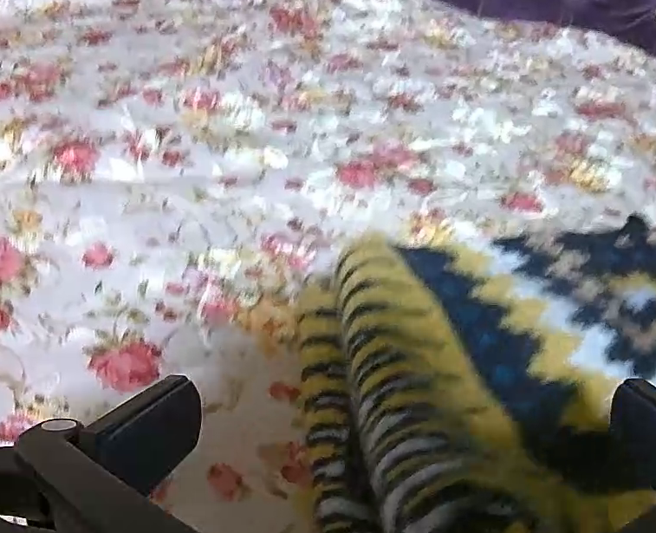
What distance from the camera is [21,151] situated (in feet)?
0.996

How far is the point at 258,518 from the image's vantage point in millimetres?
165

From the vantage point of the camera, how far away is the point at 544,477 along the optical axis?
0.132 meters

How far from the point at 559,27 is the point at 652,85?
0.142m

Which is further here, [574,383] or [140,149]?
[140,149]

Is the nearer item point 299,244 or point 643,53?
point 299,244

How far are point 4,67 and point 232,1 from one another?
0.702 feet

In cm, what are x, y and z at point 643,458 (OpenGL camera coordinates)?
(6.1, -3.9, -11.3)

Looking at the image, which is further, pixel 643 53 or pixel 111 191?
pixel 643 53

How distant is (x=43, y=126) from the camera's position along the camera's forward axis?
320 millimetres

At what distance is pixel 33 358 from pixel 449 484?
0.145 meters

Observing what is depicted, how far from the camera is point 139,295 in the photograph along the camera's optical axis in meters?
0.225

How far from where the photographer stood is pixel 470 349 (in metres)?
0.162

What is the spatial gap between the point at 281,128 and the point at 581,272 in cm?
18.6

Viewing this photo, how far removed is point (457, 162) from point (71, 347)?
0.211 metres

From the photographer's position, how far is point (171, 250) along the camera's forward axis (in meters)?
0.246

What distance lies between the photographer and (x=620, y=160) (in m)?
0.357

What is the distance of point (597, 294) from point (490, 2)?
511 millimetres

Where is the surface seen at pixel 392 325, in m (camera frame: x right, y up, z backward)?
(0.016, -0.015, -0.163)

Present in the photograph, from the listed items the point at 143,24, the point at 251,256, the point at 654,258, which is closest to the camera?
the point at 654,258

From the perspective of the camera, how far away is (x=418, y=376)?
0.146 m

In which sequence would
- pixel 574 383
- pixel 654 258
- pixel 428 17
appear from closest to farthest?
pixel 574 383 < pixel 654 258 < pixel 428 17

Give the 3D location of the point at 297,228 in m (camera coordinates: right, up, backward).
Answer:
(-0.013, 0.016, -0.267)
